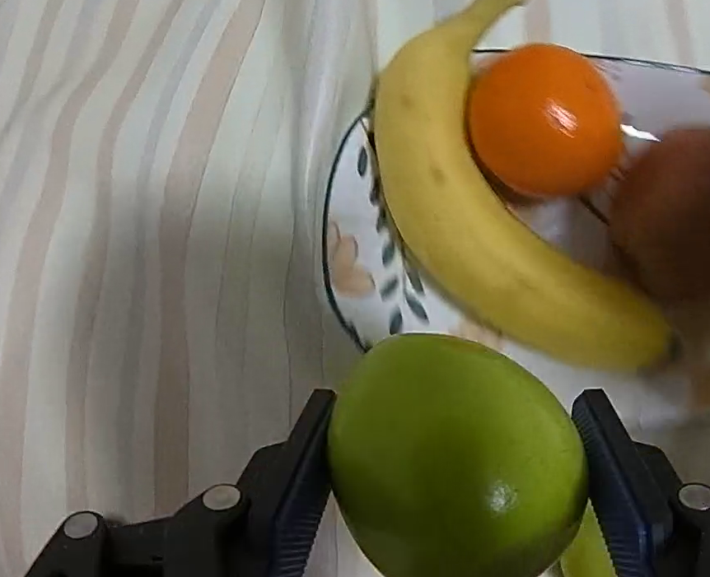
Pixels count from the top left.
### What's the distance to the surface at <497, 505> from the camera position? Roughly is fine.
8 cm

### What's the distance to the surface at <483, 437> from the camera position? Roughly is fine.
8 cm

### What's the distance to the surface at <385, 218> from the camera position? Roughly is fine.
19 cm

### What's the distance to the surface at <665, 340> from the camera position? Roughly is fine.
16 cm

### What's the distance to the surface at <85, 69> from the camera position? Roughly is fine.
21 cm

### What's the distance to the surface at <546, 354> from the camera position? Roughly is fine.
17 cm

